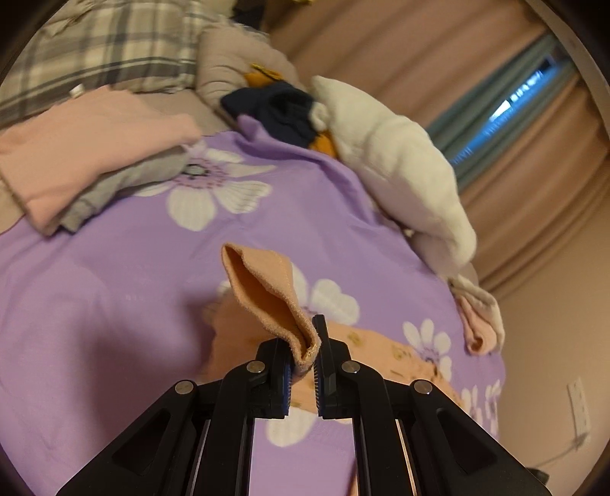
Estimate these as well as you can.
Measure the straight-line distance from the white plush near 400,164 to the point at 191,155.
That's roughly 15.5 inches.
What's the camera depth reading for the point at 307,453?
The point at 307,453 sits about 7.1 inches away.
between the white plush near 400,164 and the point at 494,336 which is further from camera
The point at 494,336 is further.
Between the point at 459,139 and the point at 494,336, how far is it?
About 39.0 inches apart.
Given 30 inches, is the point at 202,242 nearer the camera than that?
Yes
